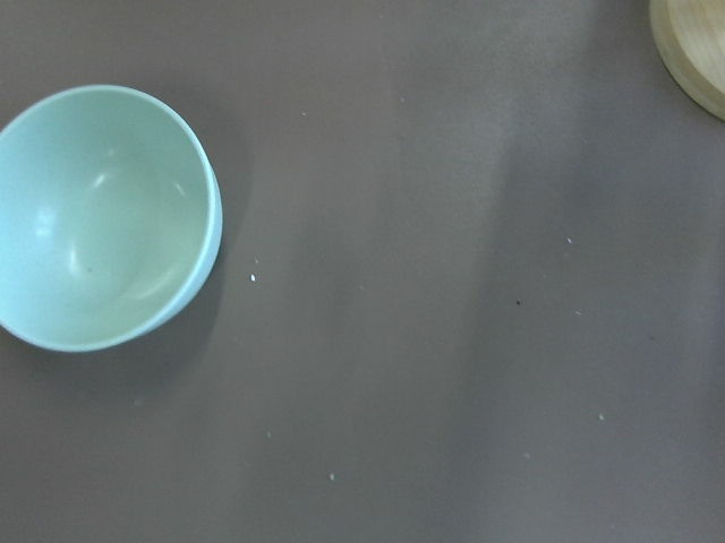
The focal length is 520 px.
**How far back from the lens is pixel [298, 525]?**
~0.295 m

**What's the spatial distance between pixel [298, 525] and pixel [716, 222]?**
~0.292 m

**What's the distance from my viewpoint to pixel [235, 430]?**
~0.305 m

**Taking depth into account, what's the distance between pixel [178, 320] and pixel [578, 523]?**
~0.254 m

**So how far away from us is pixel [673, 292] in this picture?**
~0.291 m

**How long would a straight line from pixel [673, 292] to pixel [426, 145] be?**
~0.163 m

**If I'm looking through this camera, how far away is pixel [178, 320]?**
~0.317 m

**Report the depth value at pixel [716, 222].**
~0.293 m

